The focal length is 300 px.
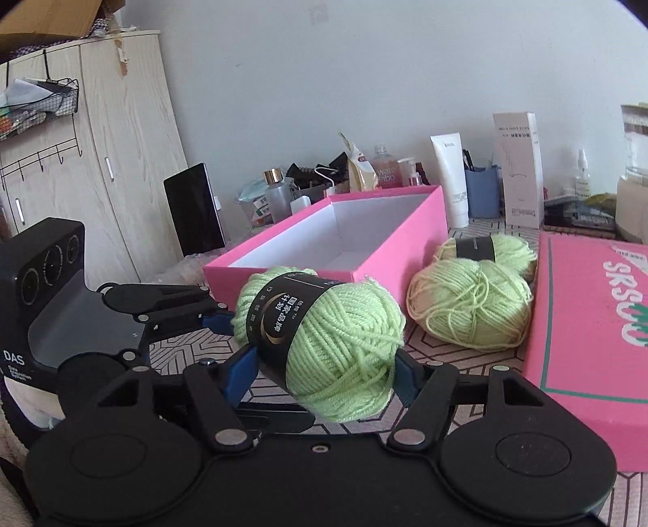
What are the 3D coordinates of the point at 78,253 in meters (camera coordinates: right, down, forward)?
(-0.159, -0.019, 0.151)

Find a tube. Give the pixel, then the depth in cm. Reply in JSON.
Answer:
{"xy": [449, 178], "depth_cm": 49.7}

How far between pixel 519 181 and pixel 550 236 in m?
0.19

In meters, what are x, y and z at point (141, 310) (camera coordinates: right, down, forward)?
(-0.118, 0.019, 0.173)

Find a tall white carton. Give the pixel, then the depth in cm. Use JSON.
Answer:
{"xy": [518, 170], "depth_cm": 42.1}

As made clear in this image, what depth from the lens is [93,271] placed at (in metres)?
0.85

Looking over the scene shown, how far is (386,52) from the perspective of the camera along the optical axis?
1.751ft

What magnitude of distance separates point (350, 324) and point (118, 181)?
1.14 meters

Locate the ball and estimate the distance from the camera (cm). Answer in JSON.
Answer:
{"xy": [337, 338], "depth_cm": 11.2}

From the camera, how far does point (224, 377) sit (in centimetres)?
9.7

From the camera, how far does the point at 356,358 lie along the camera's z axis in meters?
0.11

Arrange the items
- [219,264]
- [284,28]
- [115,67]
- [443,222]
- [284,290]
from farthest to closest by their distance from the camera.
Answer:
1. [115,67]
2. [284,28]
3. [443,222]
4. [219,264]
5. [284,290]

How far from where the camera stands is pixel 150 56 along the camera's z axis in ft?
2.75

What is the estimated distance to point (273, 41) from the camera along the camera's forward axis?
25.90 inches

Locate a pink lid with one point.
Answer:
[587,324]

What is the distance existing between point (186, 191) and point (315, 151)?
1.191 feet

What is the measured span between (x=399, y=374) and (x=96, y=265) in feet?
3.66

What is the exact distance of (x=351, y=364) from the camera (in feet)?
0.36

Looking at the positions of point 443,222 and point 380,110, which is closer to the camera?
point 443,222

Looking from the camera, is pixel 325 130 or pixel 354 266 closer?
pixel 354 266

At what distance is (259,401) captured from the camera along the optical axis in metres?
0.27
